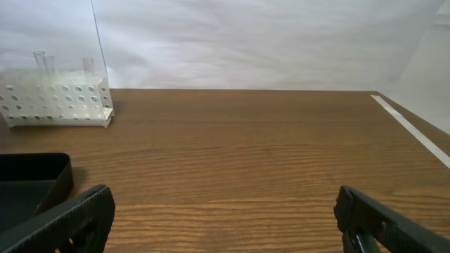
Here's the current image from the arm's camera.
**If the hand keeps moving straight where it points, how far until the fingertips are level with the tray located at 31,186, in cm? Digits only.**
16.2

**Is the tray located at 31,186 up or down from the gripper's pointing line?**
down

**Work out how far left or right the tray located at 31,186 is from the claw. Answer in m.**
left: 0.269

